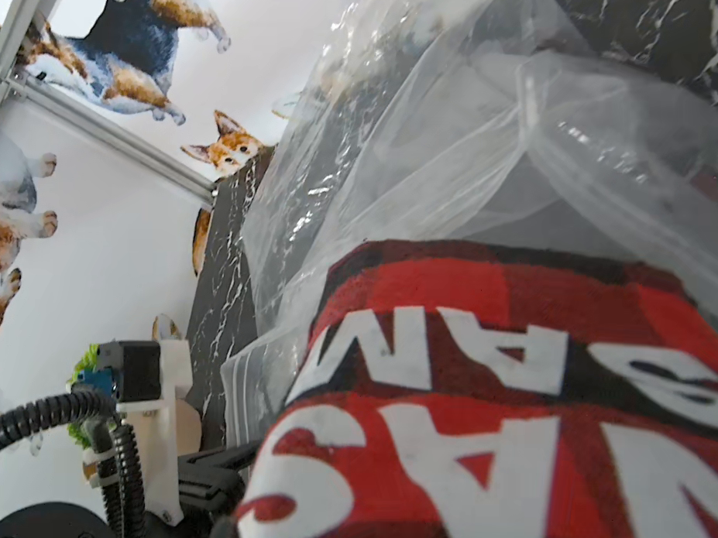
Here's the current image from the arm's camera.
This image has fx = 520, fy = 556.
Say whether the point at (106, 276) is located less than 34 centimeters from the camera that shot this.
No.

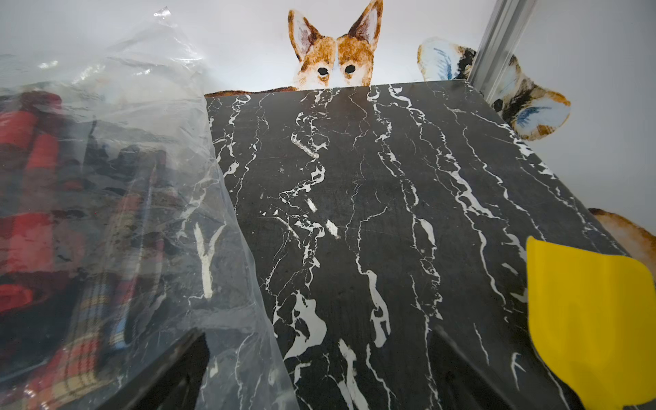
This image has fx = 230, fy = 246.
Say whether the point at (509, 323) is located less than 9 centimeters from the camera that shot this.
No.

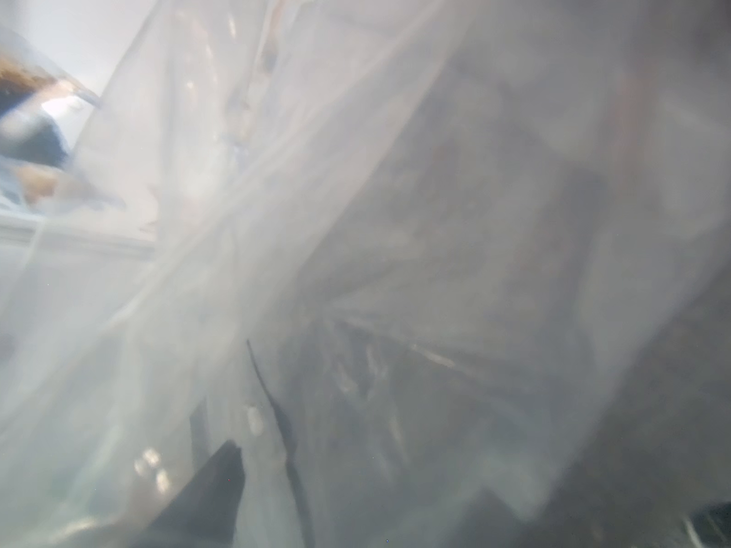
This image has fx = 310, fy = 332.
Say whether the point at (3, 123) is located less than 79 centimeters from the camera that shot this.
Yes.

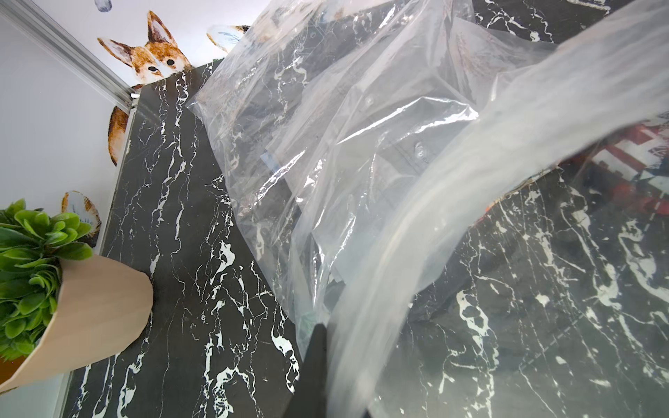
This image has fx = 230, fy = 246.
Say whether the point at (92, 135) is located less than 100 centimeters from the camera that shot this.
Yes.

